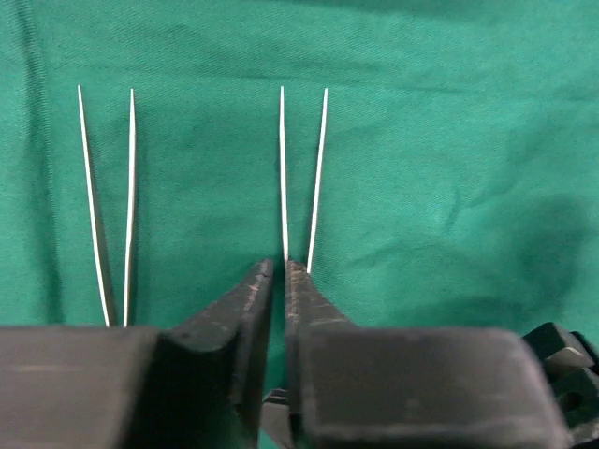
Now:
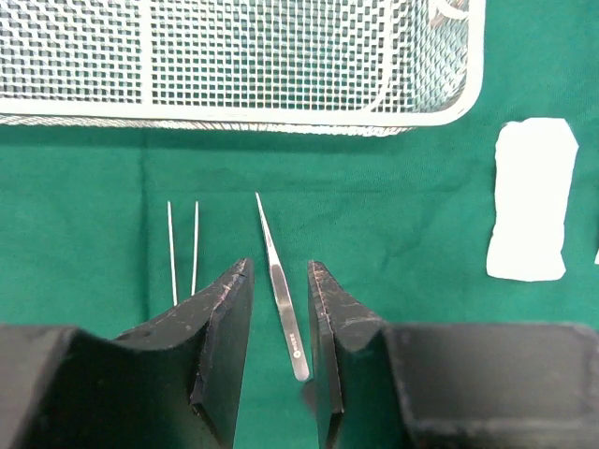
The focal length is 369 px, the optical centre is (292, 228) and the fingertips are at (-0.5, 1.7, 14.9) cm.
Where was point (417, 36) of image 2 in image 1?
out of view
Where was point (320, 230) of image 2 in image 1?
[351, 155]
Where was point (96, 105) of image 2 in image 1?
out of view
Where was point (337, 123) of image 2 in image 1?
out of view
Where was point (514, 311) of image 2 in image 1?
out of view
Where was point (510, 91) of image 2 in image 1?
out of view
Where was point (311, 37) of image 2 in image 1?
out of view
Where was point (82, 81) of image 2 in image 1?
out of view
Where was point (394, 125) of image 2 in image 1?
out of view
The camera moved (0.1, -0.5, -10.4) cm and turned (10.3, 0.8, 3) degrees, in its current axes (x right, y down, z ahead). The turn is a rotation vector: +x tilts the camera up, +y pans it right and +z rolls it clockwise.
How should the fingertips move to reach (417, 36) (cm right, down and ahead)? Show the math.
Match in image 1: out of view, so can't triangulate
Depth ~ 23.1 cm
Right of the camera ~ 8.0 cm
Down from the camera ~ -12.1 cm
Offset = (right, down, depth) - fingertips = (8.0, -12.1, 23.1) - (-0.5, 1.7, 14.9) = (8.5, -13.8, 8.2) cm
Between the fingers? no
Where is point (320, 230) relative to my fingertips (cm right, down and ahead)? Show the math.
Match in image 1: (351, 155)
Lens distortion: small
Corrected for the turn = (351, 155) rotated by (-10.3, -0.8, -3) degrees = (343, 220)
Shift in x = 343 - 320 = 23 px
Pixels from centre = 343 - 292 = 51 px
Depth = (focal length * move right - pixels from centre * move ahead) / shift = (369 * 0.1 - 51 * (-10.4)) / 23 = (36.9 - (-530.4)) / 23 = 567.3 / 23 = 24.7 cm
Right of the camera = (x - centre x) * depth / focal length = (320 - 292) * 24.7 / 369 = 1.9 cm
Down from the camera = (y - centre y) * depth / focal length = (230 - 228) * 24.7 / 369 = 0.1 cm
Offset = (right, down, depth) - fingertips = (1.9, 0.1, 24.7) - (-0.5, 1.7, 14.9) = (2.4, -1.6, 9.8) cm
Between the fingers? no
